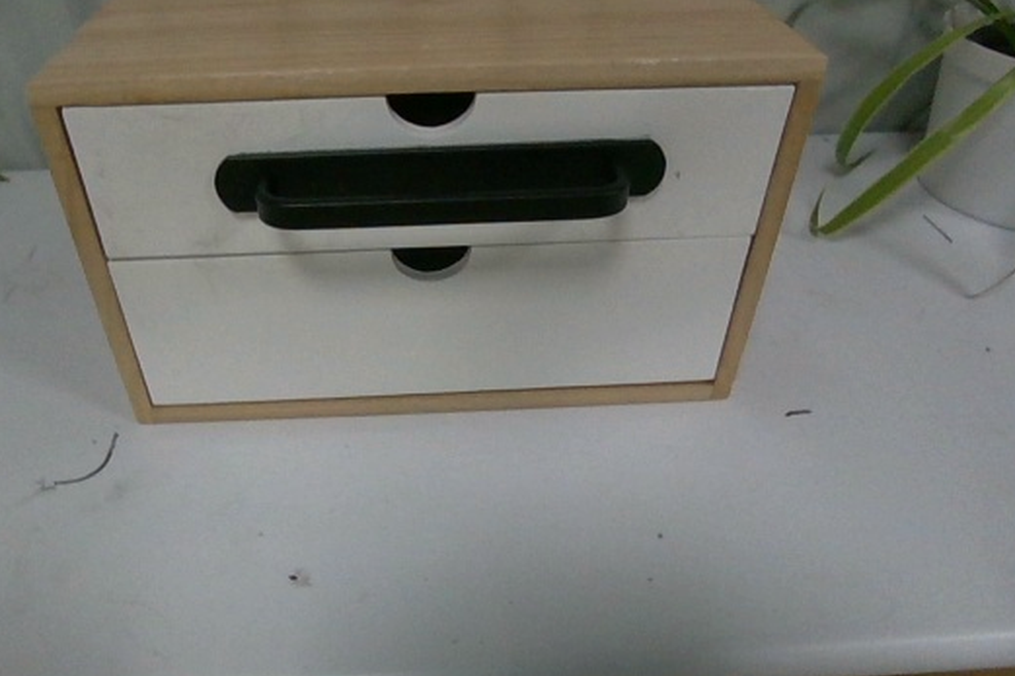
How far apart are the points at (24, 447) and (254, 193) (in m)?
0.252
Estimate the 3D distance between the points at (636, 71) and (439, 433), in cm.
22.2
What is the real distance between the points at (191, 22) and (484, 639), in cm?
36.0
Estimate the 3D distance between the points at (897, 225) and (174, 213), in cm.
52.2
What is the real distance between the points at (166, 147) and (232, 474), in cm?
18.5
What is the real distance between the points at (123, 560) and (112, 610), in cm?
2.7
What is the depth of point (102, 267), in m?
0.371
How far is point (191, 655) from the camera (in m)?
0.334
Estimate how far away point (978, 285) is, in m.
0.535
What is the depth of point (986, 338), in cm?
49.1
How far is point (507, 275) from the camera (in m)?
0.365
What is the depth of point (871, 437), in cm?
43.6
